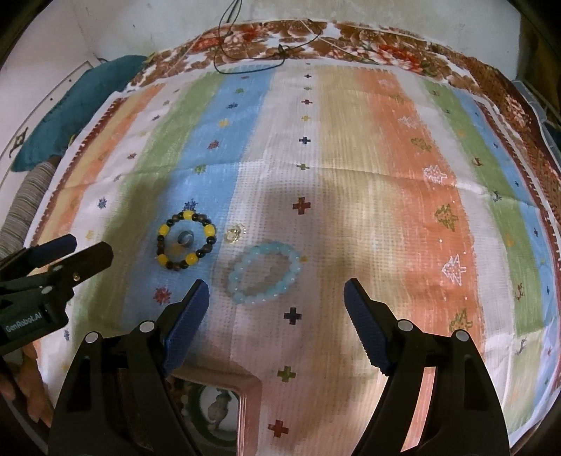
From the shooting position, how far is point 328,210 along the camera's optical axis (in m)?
0.23

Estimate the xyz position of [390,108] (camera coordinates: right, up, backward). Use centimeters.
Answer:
(20.8, 22.7, -32.0)

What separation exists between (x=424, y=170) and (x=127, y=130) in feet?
2.00

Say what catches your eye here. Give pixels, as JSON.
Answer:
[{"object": "pale blue bracelet", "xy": [265, 274]}]

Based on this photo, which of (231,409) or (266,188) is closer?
(231,409)

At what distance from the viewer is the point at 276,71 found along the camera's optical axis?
1.368 ft

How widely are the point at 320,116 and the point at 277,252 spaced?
23.6cm

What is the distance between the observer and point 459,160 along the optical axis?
0.835ft

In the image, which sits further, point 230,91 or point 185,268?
point 230,91

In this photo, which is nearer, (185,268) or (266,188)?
(185,268)

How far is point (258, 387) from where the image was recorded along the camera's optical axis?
15.2 cm

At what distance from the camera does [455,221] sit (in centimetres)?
20.9

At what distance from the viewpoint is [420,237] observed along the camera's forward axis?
20.5cm

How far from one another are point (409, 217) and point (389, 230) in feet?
0.11

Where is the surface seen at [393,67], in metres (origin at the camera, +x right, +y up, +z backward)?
(0.318, 0.455, -0.413)

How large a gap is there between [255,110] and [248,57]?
1.121ft

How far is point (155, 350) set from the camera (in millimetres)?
63

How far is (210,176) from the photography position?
0.27 metres
